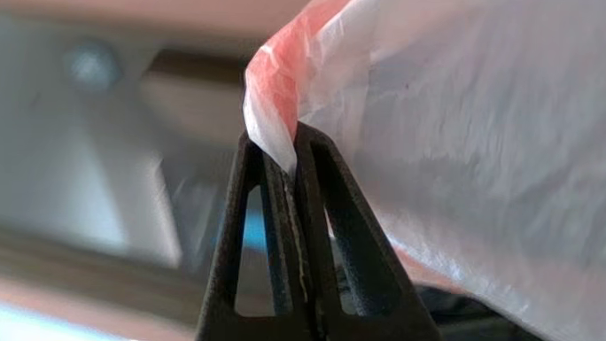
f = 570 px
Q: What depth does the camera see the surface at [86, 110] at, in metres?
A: ~0.695 m
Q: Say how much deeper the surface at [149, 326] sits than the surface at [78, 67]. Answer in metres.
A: ~0.369 m
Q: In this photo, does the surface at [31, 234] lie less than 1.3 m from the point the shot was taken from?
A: yes
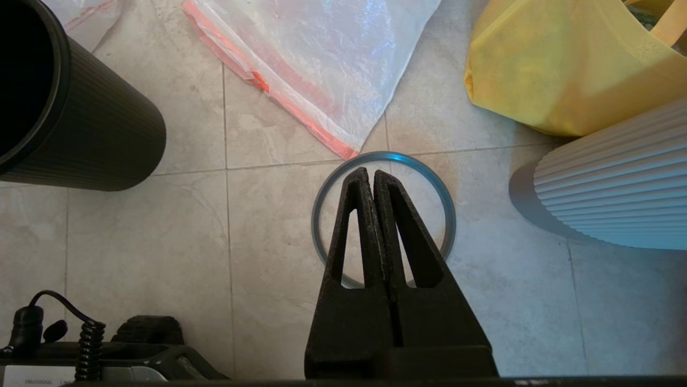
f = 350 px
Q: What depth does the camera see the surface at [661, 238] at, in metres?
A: ~0.380 m
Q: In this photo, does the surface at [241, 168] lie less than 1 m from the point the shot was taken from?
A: yes
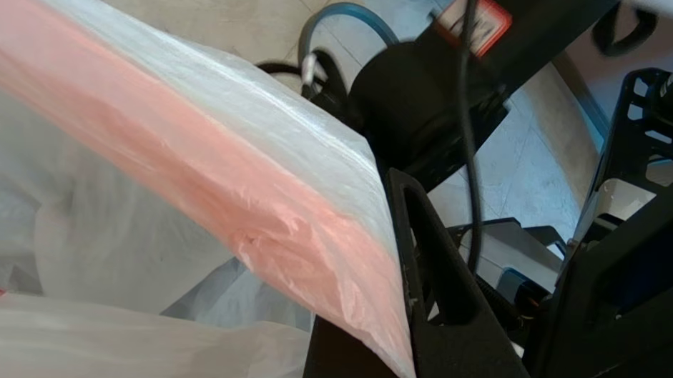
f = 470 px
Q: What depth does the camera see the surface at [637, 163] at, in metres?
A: ~0.514 m
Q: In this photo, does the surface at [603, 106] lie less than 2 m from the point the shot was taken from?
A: yes
